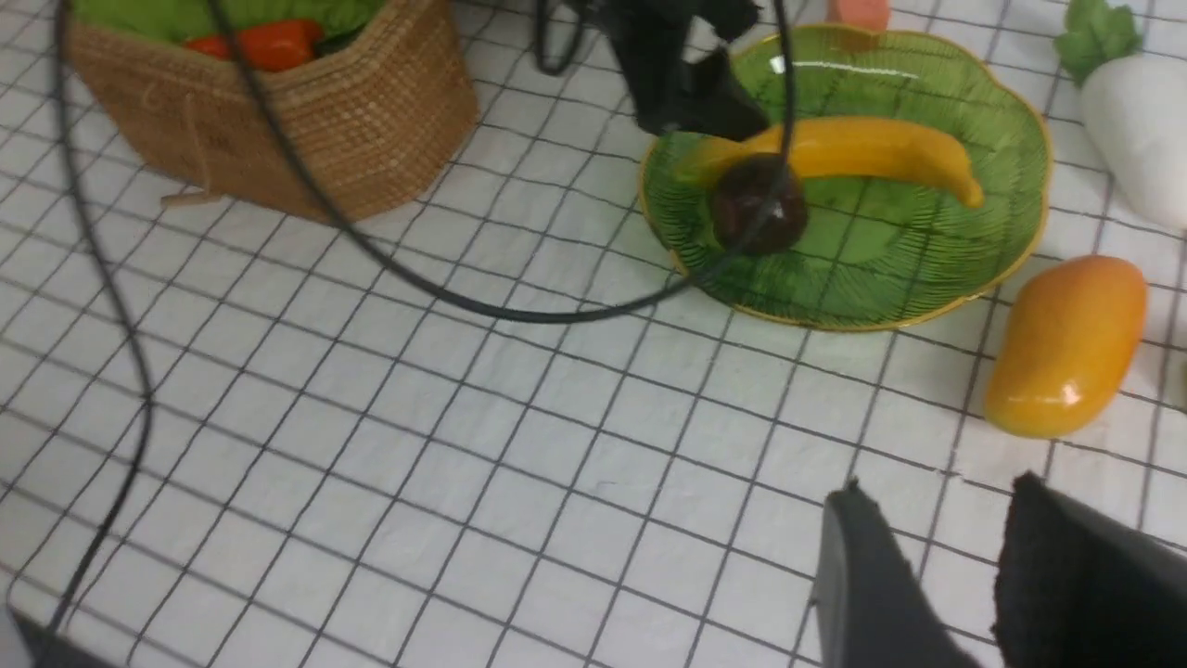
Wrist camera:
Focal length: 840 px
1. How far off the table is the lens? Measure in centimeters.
45.2
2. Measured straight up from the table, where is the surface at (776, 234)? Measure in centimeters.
4.1
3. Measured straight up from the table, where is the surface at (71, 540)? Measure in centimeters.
0.0
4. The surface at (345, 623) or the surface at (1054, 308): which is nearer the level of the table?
surface at (345, 623)
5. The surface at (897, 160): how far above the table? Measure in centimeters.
2.9
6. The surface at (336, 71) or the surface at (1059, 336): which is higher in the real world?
surface at (336, 71)
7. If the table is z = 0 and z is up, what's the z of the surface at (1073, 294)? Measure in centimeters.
5.0
